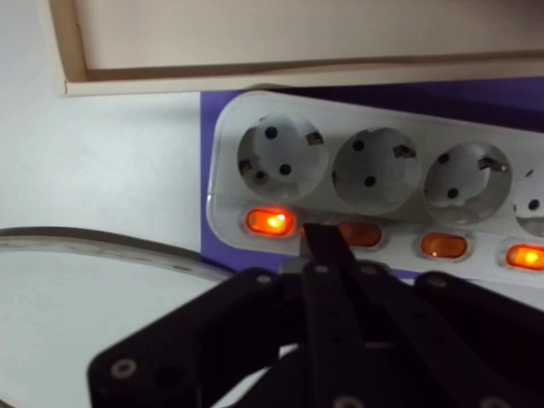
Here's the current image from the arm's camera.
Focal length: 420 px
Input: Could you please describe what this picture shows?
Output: A black robotic gripper reaches over a white power strip with round sockets and orange switches, some of them lit, beside a pale wooden-edged tray or frame on a light surface.
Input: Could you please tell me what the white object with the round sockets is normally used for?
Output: Powering several electrical devices at once.
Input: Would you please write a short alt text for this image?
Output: Black gripper at the switches of a white multi-socket unit.
Input: Between the spot at pixel <139, 172> and the wooden tray at <137, 87>, how far is it? A rough figure will do.
Output: 5 centimeters.
